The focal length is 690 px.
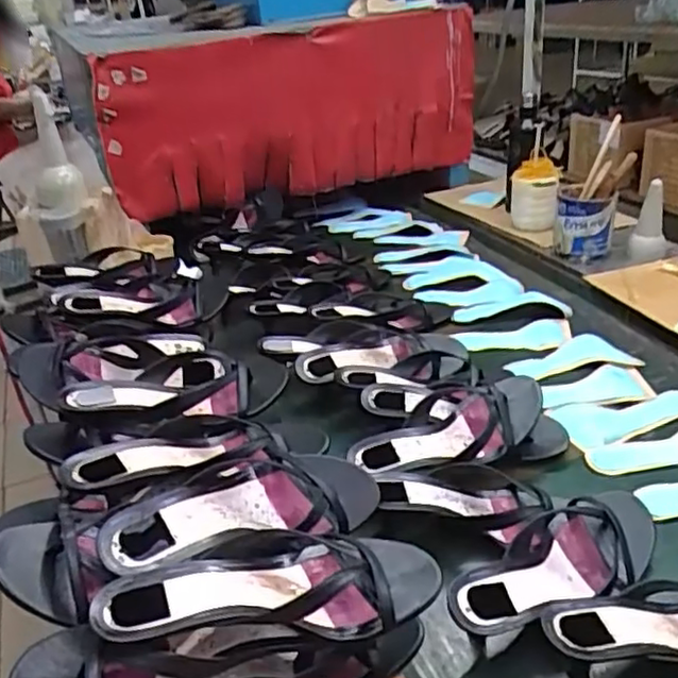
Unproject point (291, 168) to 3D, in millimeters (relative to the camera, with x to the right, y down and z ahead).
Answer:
(-102, -367, 1497)

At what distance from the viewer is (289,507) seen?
61.9 centimetres

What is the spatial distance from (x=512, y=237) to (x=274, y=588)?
1068mm

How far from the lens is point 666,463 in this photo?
78.4 cm

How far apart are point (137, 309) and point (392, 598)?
24.30 inches

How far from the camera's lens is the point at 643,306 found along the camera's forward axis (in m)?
1.065

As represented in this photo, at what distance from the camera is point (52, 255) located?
1.218 metres

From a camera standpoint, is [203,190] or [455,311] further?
[203,190]

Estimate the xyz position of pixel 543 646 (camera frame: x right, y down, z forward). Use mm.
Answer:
(175, 263, 591)

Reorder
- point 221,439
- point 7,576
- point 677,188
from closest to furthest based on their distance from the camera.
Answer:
1. point 7,576
2. point 221,439
3. point 677,188

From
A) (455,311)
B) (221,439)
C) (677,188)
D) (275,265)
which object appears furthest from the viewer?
(677,188)

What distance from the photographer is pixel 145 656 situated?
456 mm

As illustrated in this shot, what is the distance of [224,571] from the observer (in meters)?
0.519

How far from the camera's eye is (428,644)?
23.39 inches

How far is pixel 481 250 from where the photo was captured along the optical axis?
1.436 meters

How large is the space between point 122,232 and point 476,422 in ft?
2.588

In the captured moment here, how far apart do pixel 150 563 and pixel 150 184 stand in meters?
1.038

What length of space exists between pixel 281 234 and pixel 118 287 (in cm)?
45.2

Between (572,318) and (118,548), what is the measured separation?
34.06 inches

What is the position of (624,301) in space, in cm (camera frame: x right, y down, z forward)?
(44.0, -5.8, 107.1)

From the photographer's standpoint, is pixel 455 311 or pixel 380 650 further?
pixel 455 311

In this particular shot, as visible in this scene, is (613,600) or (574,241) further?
(574,241)

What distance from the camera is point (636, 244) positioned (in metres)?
1.280
